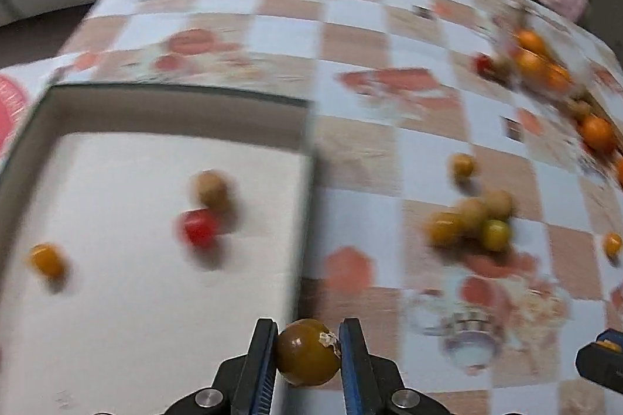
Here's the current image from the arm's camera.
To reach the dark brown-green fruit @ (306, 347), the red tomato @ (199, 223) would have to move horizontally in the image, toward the right.
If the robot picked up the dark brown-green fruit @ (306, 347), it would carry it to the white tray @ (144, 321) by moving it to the left in the frame.
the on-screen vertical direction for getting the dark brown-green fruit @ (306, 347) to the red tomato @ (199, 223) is up
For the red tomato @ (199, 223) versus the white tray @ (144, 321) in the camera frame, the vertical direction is up.
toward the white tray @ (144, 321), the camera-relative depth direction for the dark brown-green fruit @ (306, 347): farther
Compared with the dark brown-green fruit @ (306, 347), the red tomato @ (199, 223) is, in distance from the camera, farther.
